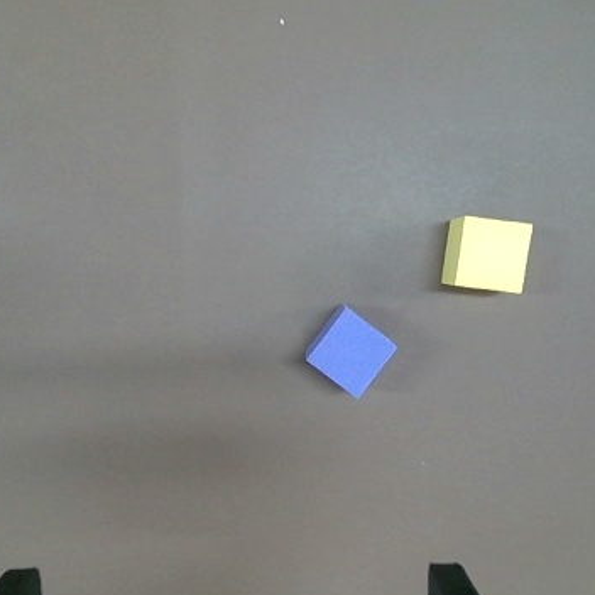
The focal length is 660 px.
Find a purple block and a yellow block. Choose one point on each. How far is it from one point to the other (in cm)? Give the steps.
Purple block: at (349, 352), depth ≈ 59.1 cm
Yellow block: at (487, 251), depth ≈ 57.5 cm
Difference across the image ≈ 15.0 cm
Depth difference = 59.1 - 57.5 = 1.6 cm
Total distance = √(difference across the image² + depth difference²) = √(15.0² + 1.6²) = 15.1 cm
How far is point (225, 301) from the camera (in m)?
0.649
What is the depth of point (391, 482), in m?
0.667
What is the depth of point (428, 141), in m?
0.622
